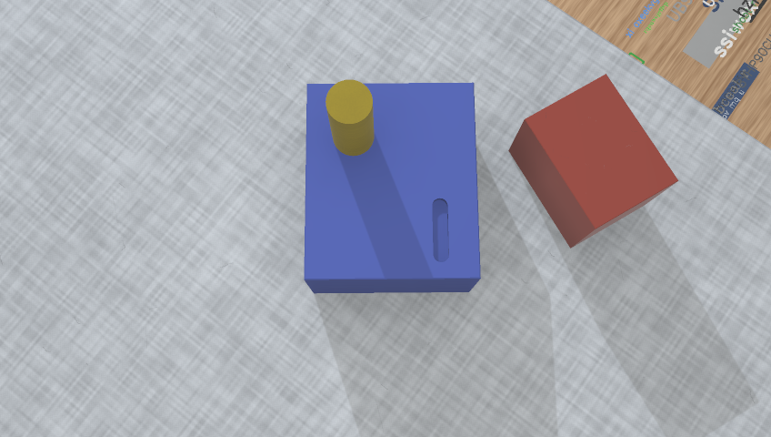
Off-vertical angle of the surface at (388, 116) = 90°
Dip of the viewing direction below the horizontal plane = 77°
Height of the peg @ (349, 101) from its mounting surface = 2 inches
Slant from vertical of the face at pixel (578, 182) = 90°
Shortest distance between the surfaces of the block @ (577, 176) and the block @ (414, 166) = 1 inch
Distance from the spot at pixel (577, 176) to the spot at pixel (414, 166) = 3 inches
